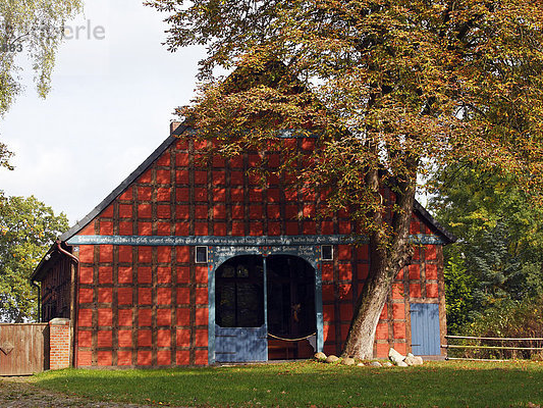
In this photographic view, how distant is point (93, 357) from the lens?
20.3 metres

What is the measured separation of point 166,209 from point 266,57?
557 centimetres

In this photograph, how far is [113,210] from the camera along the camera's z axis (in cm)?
2097

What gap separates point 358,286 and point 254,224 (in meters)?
3.66

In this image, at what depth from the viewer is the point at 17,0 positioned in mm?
21794

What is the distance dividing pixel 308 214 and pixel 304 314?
14.4ft

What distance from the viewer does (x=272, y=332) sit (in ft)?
81.5

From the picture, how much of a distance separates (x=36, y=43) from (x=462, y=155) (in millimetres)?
13543

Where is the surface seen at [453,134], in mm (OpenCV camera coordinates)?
(4402, -1685, 17489)

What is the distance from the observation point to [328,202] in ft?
58.8

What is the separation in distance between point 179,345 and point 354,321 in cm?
506

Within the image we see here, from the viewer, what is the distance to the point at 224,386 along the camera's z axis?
14.5m

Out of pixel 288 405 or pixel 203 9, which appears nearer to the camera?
pixel 288 405

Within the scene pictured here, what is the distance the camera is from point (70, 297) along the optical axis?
68.3 feet

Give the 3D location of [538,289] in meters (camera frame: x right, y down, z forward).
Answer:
(12.34, 3.93, 33.56)

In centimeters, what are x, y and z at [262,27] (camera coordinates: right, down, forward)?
(-26, -501, 2047)

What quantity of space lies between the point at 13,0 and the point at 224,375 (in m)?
13.0

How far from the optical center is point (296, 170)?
20.2 m

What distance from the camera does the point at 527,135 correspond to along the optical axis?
1971 cm

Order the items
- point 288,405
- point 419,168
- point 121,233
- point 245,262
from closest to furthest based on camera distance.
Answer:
1. point 288,405
2. point 419,168
3. point 121,233
4. point 245,262

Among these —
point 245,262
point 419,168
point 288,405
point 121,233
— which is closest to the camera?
point 288,405

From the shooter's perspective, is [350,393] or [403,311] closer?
[350,393]

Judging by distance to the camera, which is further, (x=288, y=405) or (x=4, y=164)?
(x=4, y=164)
